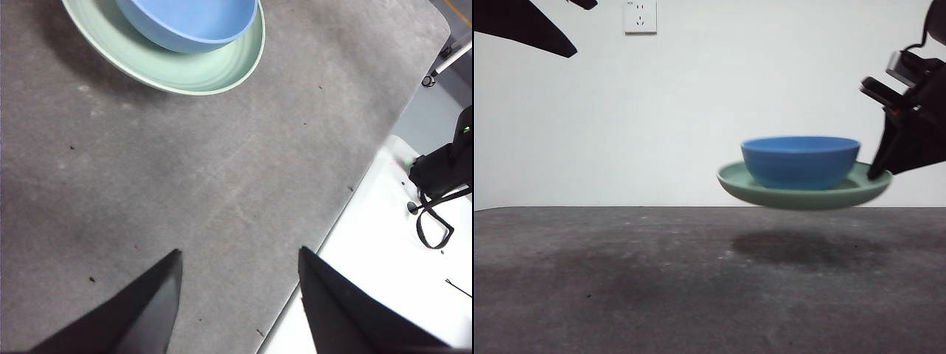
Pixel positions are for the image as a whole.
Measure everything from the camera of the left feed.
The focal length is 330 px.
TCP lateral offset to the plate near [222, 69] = 2.3 centimeters to the left
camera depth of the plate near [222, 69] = 38.6 centimeters
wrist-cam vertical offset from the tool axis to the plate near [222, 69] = 5.2 centimeters up
